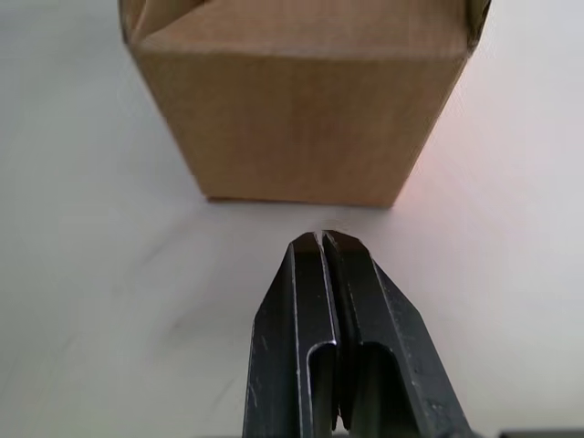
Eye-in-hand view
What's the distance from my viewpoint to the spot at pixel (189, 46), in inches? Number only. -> 2.8
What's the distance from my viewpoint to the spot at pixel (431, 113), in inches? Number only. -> 3.2
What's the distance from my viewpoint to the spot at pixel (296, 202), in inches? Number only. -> 4.6
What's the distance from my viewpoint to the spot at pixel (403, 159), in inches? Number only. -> 3.8
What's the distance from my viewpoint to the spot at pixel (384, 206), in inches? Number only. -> 4.7
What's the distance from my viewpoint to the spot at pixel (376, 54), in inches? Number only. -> 2.8
